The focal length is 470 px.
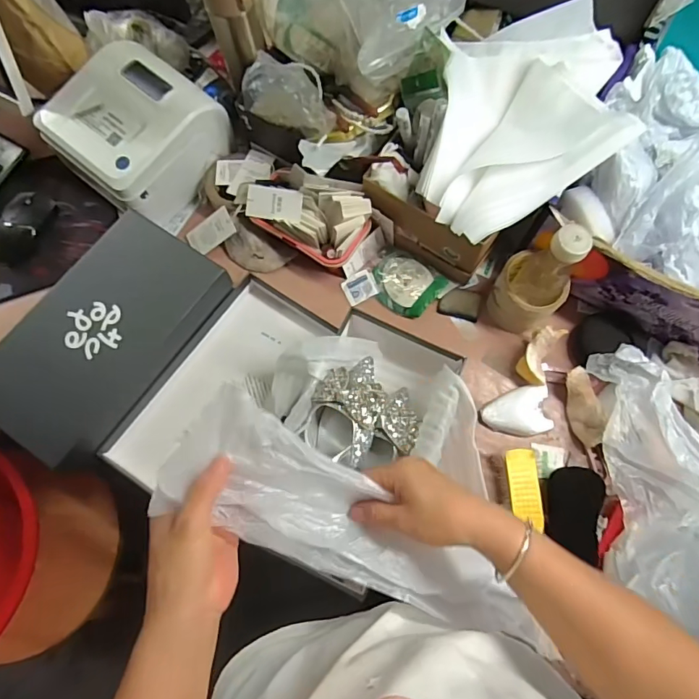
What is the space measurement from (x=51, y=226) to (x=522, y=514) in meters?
0.77

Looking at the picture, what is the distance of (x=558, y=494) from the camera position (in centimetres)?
57.8

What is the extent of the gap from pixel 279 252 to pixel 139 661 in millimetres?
513

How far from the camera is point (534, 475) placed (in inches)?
22.57

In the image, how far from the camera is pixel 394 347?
24.67 inches

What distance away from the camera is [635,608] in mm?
323

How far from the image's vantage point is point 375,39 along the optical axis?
1.865ft

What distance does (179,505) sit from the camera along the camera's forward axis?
0.36m

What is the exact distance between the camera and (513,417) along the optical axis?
612mm

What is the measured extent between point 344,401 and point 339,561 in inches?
7.07

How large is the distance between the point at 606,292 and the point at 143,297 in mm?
597

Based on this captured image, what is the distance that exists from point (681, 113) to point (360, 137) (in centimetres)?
41.1

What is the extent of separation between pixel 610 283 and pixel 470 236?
200 millimetres

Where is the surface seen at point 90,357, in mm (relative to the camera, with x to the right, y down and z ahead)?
(-304, 9, 571)

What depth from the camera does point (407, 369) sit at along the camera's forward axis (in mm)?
626

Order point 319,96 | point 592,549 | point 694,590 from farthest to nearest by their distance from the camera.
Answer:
point 319,96 > point 592,549 > point 694,590

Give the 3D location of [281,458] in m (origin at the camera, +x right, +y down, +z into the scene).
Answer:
(-0.055, 0.088, 0.384)

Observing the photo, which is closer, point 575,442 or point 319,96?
point 575,442

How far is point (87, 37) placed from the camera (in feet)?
2.39

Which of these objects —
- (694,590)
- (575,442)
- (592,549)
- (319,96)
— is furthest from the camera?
(319,96)

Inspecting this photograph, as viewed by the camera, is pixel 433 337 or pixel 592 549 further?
pixel 433 337

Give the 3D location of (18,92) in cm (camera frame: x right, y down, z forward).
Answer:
(-42.6, -33.2, 63.6)

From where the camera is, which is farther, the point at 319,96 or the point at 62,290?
the point at 319,96
